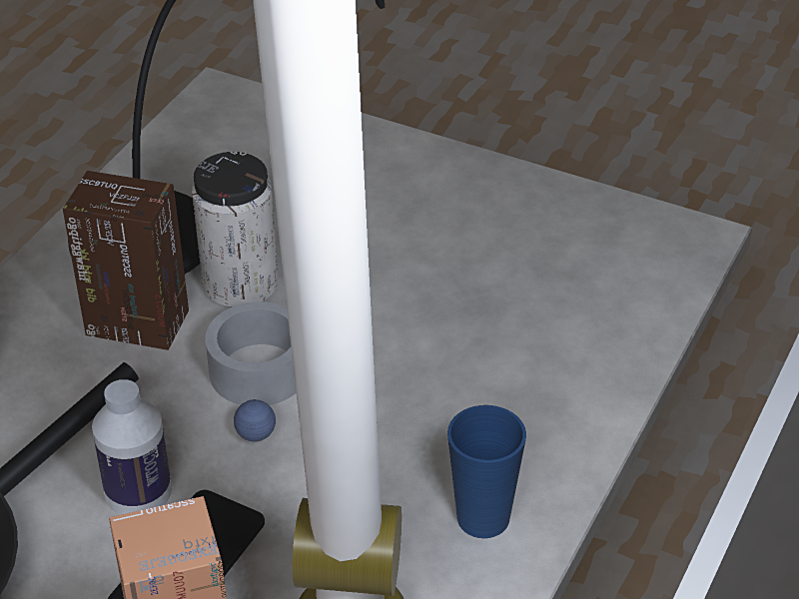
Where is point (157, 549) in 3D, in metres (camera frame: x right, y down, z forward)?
(-0.179, 0.185, 1.238)

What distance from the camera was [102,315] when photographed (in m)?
1.679

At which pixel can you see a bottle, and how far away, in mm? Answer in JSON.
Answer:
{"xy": [131, 450], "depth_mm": 1469}

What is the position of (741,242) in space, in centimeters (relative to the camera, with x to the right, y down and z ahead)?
(36.8, -6.2, 180.8)

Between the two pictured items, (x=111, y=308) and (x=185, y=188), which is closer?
(x=111, y=308)

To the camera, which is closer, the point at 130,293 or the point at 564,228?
the point at 130,293

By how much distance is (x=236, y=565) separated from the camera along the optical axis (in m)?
1.485

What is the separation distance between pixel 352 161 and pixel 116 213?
0.636 meters

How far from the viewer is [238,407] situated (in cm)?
158.5

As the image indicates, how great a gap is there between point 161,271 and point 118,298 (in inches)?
2.37

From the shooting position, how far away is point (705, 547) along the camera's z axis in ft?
4.092

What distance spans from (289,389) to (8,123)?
1973 millimetres

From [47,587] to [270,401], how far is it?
28.7cm

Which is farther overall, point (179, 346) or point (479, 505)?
point (179, 346)

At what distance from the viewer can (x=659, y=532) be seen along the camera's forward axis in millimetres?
2617

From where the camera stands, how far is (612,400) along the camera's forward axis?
1.633m

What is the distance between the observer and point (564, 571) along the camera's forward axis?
147.9 centimetres

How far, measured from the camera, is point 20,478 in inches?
59.50
